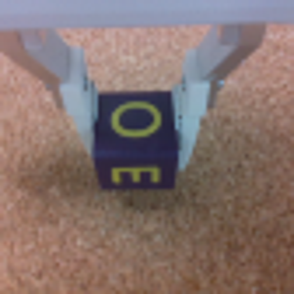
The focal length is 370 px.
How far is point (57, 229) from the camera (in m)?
0.187
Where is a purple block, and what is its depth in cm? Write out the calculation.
Position in the image: (134, 141)
Opposite edges: (136, 92), (136, 187)
Apparent size = 187 − 92 = 95 px
Physical size ≈ 4.5 cm
Distance = focal length × physical size ÷ apparent size = 370 × 4.5 ÷ 95 = 17.5 cm
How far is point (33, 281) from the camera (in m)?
0.174
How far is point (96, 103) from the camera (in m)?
0.173
